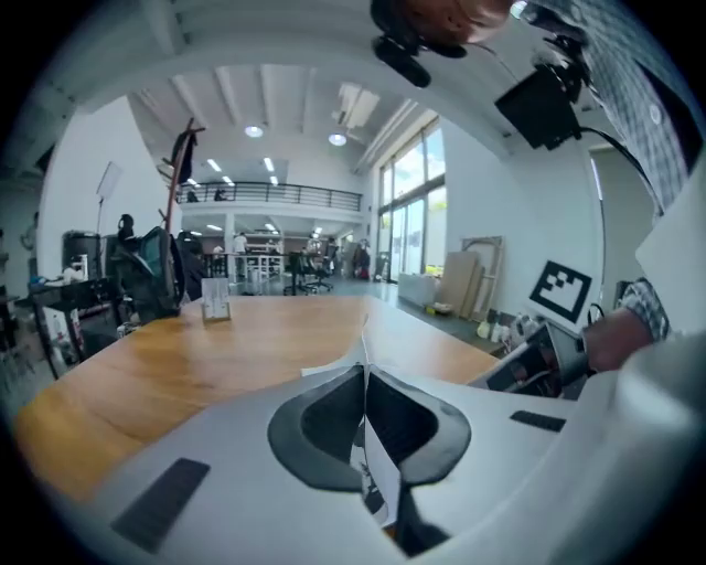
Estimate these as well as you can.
Q: What's the z-distance of the point at 438,236 from the camera?
A: It's 336 centimetres away.
Q: What's the z-distance of the point at 468,212 from the camera?
A: It's 241 centimetres away.
Q: What's the z-distance of the point at 278,272 from the camera?
A: It's 492 centimetres away.
Q: What's the z-distance of the point at 268,374 from the camera?
A: It's 26 centimetres away.
Q: What's the z-distance of the point at 223,386 from the camera?
A: It's 20 centimetres away.
